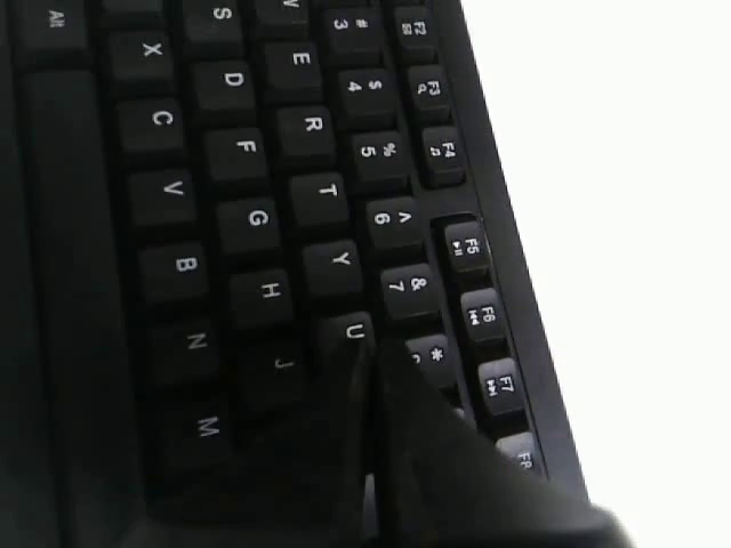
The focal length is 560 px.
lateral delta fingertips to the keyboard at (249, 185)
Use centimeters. left: 3.1 cm
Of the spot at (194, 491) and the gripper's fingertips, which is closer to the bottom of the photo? the spot at (194, 491)
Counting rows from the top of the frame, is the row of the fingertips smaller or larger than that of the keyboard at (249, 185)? larger
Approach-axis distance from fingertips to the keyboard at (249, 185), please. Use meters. 0.041 m
